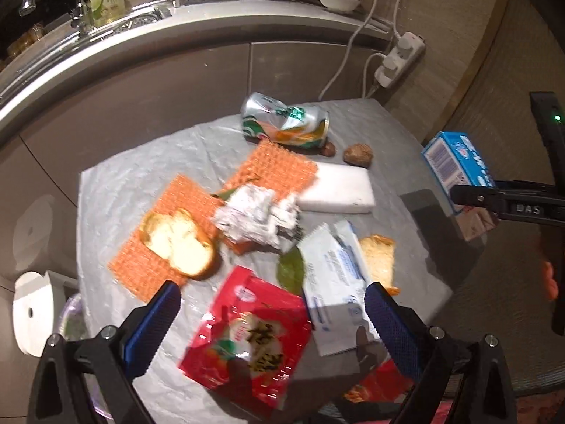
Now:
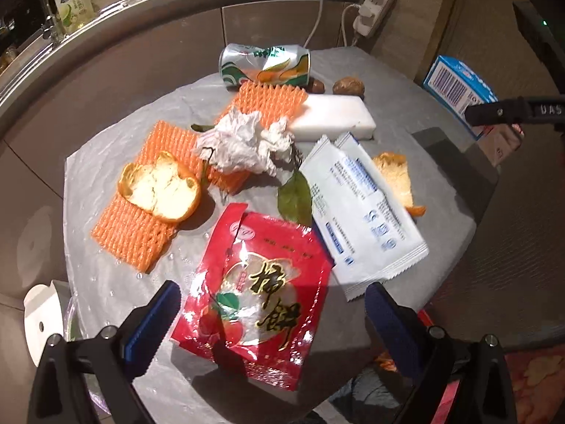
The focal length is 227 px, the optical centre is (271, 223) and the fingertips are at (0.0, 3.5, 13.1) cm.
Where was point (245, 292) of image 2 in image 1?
[241, 341]
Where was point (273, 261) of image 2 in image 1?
[266, 321]
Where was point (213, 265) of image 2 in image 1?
[218, 317]
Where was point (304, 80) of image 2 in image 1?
[319, 143]
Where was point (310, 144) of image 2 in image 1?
[314, 215]
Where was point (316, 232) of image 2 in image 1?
[304, 301]
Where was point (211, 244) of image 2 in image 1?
[218, 299]
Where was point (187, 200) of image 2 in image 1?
[202, 261]
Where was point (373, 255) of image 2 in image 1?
[346, 328]
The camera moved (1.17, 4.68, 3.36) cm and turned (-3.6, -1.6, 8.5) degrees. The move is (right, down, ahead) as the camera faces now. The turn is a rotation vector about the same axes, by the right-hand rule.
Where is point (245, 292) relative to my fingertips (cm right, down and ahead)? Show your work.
In image 1: (241, 341)
Lens distortion: too large to triangulate
Depth ≈ 15.2 cm
Right of the camera ≈ -1.9 cm
Down from the camera ≈ 4.8 cm
From the fingertips = (right, down, depth) - fingertips = (-1.9, 4.8, 15.2) - (0.0, 3.5, 13.1) = (-1.9, 1.3, 2.1) cm
Between the fingers? no
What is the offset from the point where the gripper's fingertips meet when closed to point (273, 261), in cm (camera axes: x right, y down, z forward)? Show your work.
In image 1: (266, 321)
Lens distortion: too large to triangulate
Depth ≈ 15.7 cm
Right of the camera = (x - centre x) · depth / focal length = (273 - 271) · 15.7 / 227 = 0.1 cm
Down from the camera = (y - centre y) · depth / focal length = (261 - 223) · 15.7 / 227 = 2.6 cm
From the fingertips = (right, down, depth) - fingertips = (0.1, 2.6, 15.7) - (0.0, 3.5, 13.1) = (0.1, -0.9, 2.6) cm
Between the fingers? no
